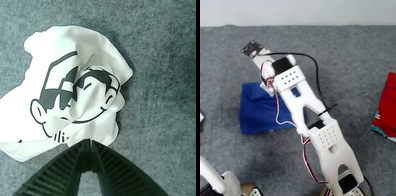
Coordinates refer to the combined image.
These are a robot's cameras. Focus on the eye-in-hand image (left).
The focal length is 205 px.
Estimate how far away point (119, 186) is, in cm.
8.8
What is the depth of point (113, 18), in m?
0.264
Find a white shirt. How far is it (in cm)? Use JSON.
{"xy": [56, 77], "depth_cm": 19.3}
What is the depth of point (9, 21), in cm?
29.4
